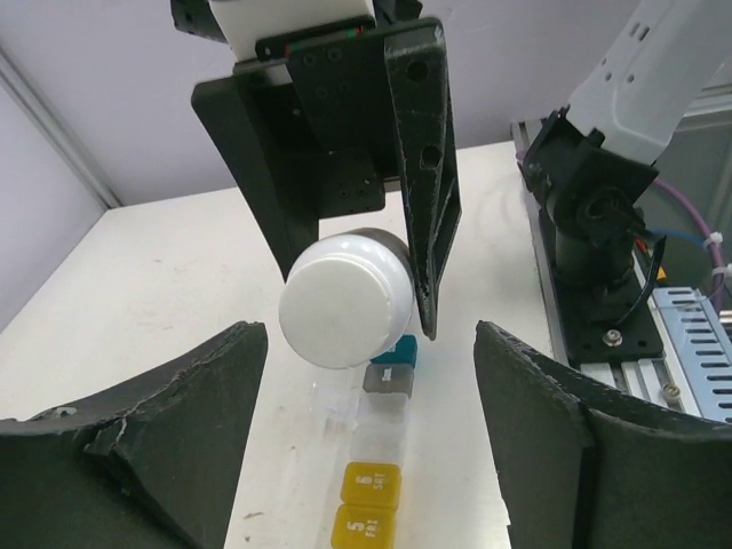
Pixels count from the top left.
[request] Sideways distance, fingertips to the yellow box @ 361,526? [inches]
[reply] My estimate is 0.1 inches left.
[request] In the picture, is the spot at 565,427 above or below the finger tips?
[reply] The spot at 565,427 appears below the finger tips in the picture.
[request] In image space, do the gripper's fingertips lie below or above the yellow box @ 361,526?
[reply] In the picture, the gripper's fingertips are above the yellow box @ 361,526.
